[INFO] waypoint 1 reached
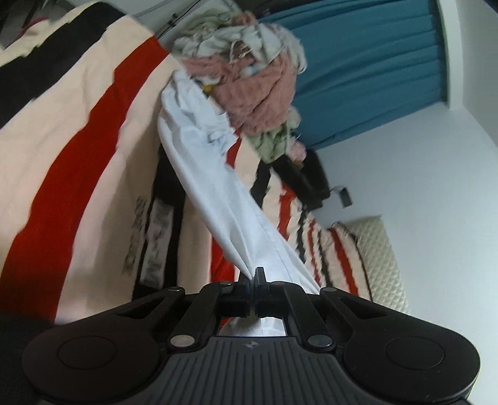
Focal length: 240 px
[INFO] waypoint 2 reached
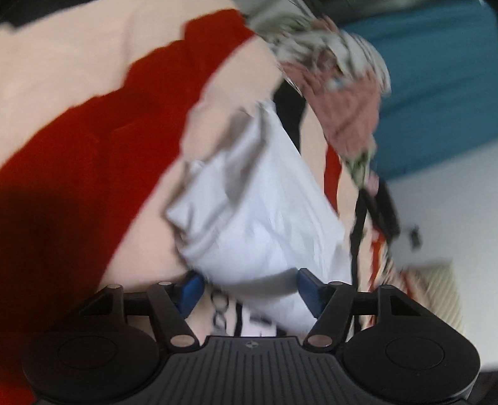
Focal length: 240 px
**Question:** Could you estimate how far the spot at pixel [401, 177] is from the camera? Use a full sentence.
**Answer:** The depth of the spot at pixel [401, 177] is 1.88 m.

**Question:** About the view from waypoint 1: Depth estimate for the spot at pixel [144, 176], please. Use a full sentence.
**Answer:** The spot at pixel [144, 176] appears at a camera distance of 0.40 m.

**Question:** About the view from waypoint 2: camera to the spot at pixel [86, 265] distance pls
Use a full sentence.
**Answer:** The camera sees the spot at pixel [86, 265] at a depth of 0.10 m.

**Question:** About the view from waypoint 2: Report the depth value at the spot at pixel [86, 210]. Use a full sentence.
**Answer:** The distance from the camera to the spot at pixel [86, 210] is 0.10 m.

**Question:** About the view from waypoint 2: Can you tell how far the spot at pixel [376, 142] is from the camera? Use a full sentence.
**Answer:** The distance between the camera and the spot at pixel [376, 142] comes out to 1.67 m.

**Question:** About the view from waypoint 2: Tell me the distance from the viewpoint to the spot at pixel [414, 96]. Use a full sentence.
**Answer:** The camera is separated from the spot at pixel [414, 96] by 1.28 m.

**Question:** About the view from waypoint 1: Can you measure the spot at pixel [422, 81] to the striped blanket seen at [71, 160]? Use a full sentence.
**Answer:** The vector from the spot at pixel [422, 81] to the striped blanket seen at [71, 160] has a length of 2.58 m.

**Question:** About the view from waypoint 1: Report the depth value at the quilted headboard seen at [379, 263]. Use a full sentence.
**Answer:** The distance from the camera to the quilted headboard seen at [379, 263] is 1.42 m.

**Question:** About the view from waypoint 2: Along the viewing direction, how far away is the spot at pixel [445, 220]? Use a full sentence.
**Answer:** Seen from the camera, the spot at pixel [445, 220] lies at a depth of 1.36 m.

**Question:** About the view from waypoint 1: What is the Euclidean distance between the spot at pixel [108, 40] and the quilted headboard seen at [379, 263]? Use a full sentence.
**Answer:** The quilted headboard seen at [379, 263] lies at a distance from the spot at pixel [108, 40] of about 1.81 m.

